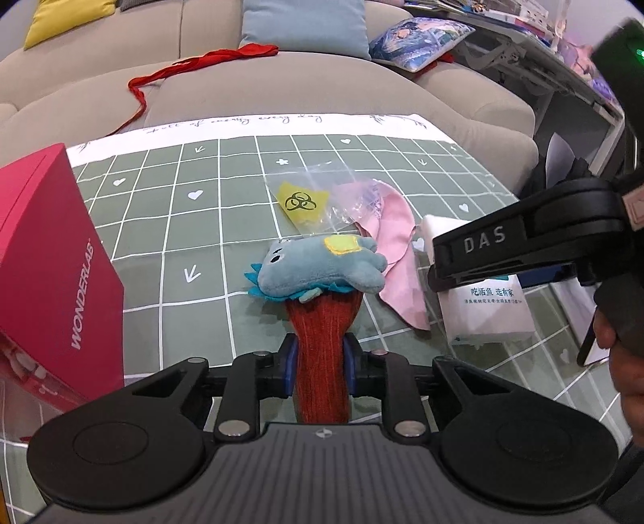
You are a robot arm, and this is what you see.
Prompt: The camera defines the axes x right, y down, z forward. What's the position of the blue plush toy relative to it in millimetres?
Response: (-8, -1, 150)

